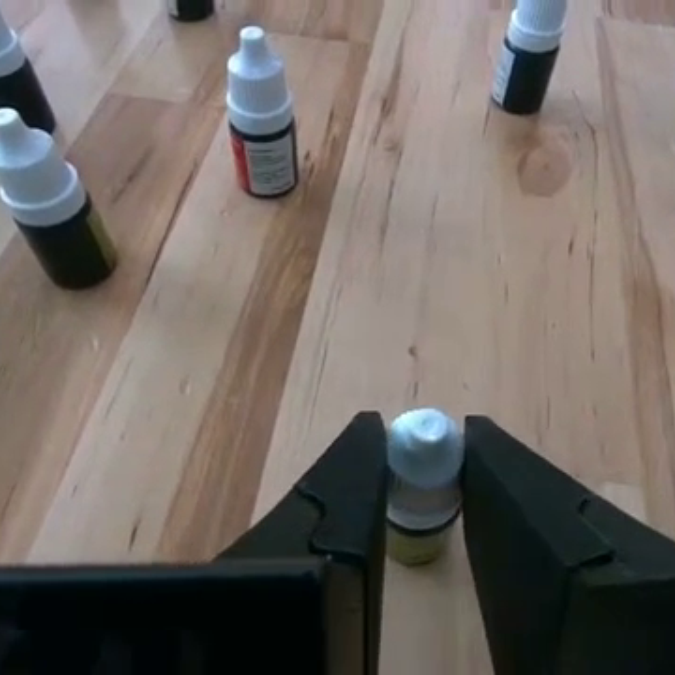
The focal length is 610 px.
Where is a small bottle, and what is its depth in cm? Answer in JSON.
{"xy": [45, 195], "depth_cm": 14.2}
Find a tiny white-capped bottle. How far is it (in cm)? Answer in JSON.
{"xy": [424, 432], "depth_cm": 9.7}
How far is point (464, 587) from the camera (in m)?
0.13
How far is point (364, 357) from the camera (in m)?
0.16
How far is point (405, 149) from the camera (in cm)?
20.6
